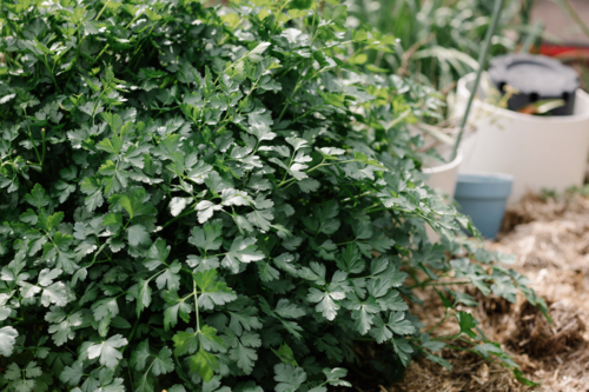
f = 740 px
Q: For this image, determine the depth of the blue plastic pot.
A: Its depth is about 1.51 m.
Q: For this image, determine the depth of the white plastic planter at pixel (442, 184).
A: Its depth is about 1.33 m.
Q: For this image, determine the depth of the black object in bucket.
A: Its depth is about 1.82 m.
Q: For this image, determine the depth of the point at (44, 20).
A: Its depth is about 1.00 m.
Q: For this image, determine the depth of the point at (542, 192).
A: Its depth is about 1.76 m.
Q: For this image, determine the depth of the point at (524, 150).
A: Its depth is about 1.72 m.
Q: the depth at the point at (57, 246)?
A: Depth: 0.91 m.
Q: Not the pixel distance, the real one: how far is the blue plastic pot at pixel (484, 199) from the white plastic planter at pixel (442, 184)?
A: Looks like 0.23 m.
